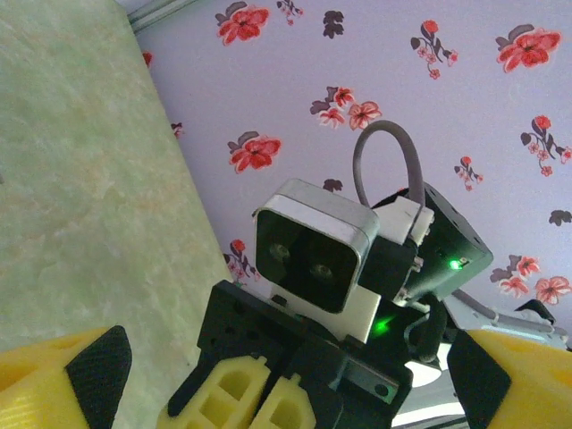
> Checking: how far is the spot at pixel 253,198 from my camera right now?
0.769 meters
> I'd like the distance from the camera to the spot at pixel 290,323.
0.158 meters
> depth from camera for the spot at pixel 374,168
0.736 meters
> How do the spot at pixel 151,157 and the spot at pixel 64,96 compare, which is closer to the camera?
the spot at pixel 64,96
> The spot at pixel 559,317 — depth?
0.702 meters
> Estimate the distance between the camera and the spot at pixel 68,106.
0.426 meters
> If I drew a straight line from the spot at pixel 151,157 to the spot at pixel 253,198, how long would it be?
0.246 meters
